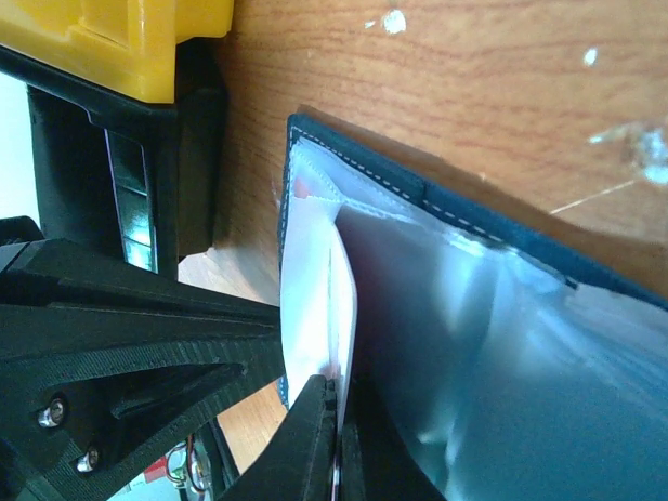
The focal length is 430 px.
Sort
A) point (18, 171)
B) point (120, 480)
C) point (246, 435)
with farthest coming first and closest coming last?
point (18, 171)
point (246, 435)
point (120, 480)

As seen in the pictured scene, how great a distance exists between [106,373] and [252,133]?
0.09 m

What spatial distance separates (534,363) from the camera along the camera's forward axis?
0.189ft

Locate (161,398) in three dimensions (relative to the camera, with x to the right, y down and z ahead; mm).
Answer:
(-53, 46, 132)

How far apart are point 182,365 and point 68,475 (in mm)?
39

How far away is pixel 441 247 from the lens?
0.225 feet

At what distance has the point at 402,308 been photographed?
8.2cm

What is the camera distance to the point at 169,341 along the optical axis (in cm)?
10.9

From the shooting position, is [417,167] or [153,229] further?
[153,229]

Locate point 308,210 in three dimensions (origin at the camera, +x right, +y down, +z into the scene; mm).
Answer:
(-6, -10, 105)

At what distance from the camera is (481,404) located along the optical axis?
68mm

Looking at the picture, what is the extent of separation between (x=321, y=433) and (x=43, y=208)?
227 mm

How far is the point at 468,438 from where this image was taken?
0.238ft

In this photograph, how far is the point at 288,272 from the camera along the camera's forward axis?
0.398 feet

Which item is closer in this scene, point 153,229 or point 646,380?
point 646,380

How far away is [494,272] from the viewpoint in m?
0.06

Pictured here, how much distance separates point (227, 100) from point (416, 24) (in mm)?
112

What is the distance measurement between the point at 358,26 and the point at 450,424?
0.08 meters

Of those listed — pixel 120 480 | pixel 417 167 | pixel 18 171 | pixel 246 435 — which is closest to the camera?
pixel 417 167

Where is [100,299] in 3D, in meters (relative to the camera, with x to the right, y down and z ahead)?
(-0.067, 0.014, 0.121)

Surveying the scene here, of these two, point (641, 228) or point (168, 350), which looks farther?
point (168, 350)

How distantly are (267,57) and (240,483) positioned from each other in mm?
112

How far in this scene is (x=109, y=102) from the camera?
127mm
